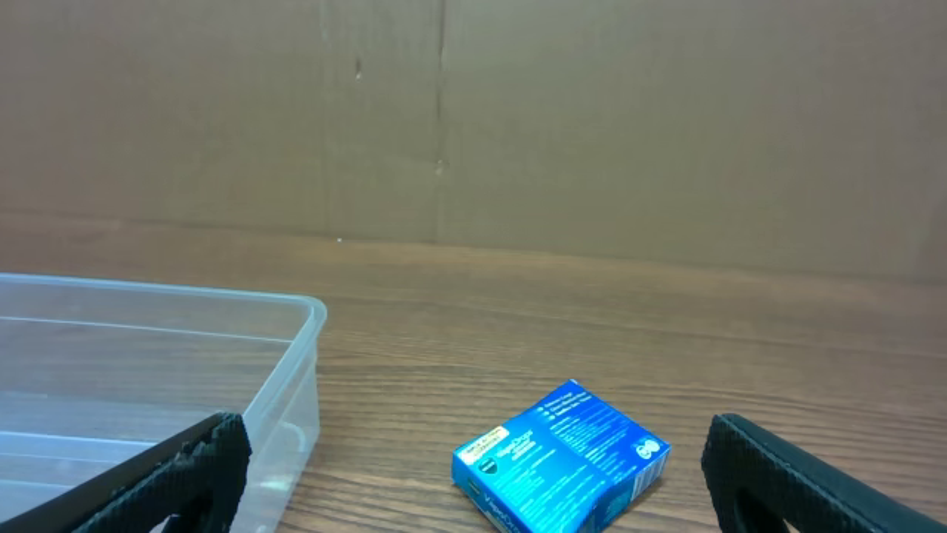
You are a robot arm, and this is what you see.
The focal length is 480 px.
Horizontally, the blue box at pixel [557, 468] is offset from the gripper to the right.
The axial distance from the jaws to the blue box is 13.1 centimeters.
